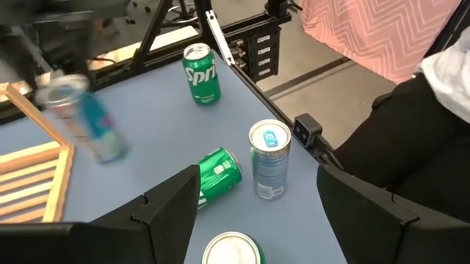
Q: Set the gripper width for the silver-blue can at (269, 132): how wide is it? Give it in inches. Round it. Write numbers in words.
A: Two inches
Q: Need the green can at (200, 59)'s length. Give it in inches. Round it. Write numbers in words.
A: Five inches
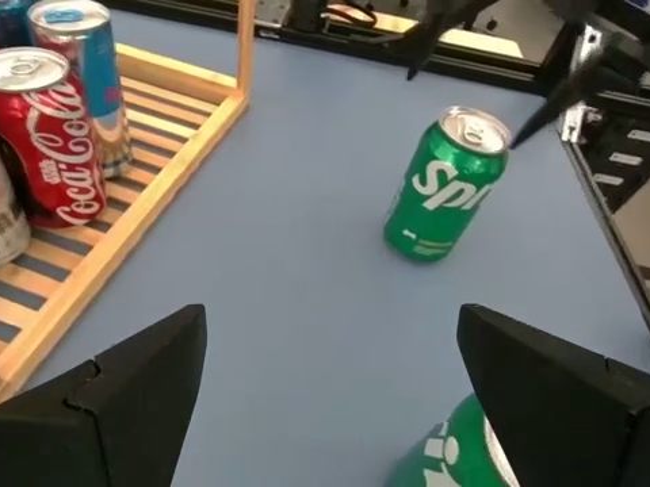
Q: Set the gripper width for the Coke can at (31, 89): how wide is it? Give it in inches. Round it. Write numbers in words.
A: Two inches
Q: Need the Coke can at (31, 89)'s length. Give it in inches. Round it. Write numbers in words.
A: Five inches
